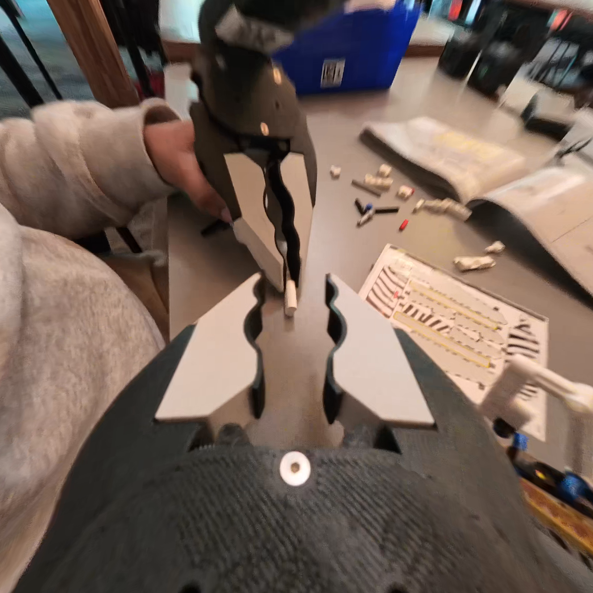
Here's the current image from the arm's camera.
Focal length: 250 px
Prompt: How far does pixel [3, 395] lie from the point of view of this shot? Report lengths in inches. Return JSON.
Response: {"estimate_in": 4.6}

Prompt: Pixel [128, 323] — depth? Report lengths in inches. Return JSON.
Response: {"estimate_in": 8.2}

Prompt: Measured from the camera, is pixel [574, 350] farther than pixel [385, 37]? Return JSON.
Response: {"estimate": false}

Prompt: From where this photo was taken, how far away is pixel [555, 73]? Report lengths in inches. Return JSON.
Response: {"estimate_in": 105.2}

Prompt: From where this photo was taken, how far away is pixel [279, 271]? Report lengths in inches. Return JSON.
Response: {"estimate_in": 7.4}

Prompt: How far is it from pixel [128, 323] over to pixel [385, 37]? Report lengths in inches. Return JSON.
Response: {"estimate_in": 22.1}

